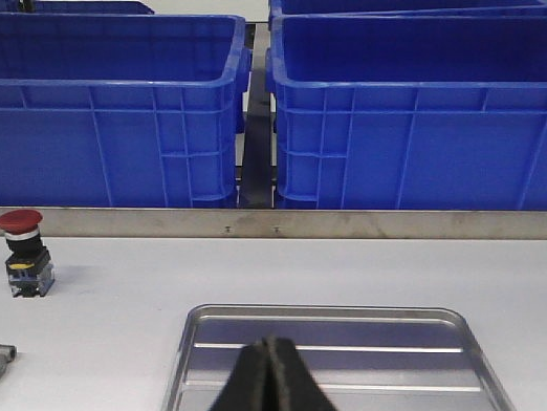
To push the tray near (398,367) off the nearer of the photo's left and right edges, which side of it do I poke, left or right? left
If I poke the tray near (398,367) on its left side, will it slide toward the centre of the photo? no
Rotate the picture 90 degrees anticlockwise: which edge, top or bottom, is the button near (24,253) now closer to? bottom
